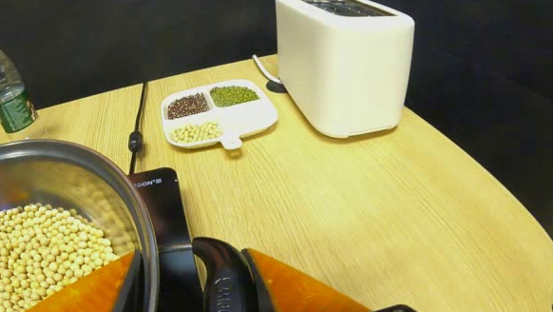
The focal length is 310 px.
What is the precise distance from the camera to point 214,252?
0.138 metres

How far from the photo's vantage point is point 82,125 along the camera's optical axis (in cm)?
44.0

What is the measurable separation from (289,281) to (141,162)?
0.295 m

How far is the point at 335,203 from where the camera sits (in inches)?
11.77

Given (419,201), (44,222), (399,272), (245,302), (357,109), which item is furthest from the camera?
(357,109)

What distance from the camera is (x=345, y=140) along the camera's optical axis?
383mm

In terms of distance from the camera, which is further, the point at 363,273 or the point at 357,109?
the point at 357,109

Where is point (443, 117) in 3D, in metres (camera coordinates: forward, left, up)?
(0.745, -0.456, 0.105)

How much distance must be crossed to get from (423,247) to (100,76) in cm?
66.3

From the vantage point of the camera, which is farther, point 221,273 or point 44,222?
point 44,222

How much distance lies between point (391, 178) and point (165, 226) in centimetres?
23.7

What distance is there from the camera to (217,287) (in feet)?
0.379

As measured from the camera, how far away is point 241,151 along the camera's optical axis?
0.366 meters

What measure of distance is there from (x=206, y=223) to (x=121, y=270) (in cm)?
16.1

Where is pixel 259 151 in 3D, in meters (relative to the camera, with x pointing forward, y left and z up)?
(0.365, 0.019, 0.006)

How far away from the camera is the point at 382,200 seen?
0.300 meters

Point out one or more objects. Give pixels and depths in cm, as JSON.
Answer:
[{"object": "induction cooktop", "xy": [163, 203], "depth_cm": 23.1}]

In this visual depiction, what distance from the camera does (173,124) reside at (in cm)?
39.7
